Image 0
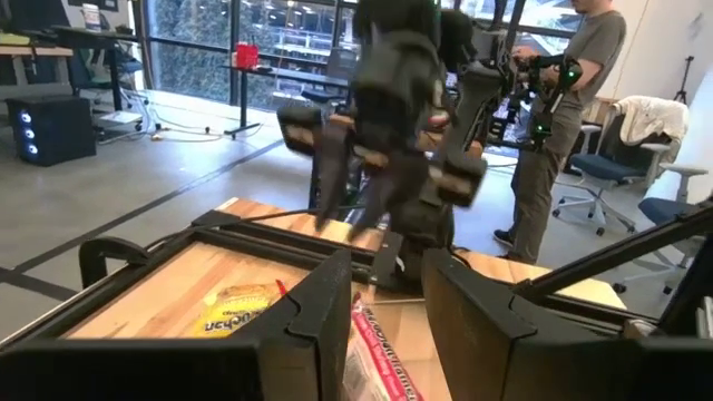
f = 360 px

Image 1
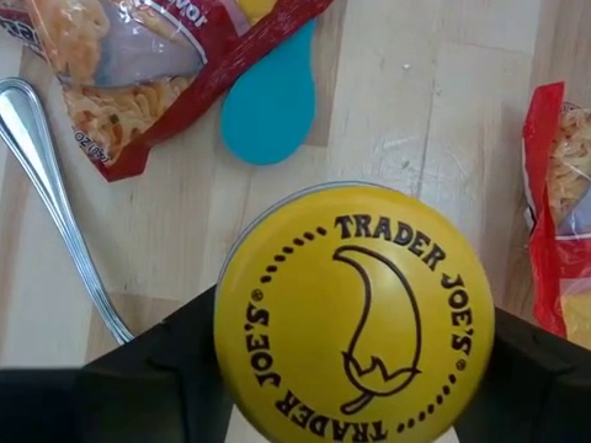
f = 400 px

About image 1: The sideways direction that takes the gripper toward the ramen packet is left.
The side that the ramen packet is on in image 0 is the left.
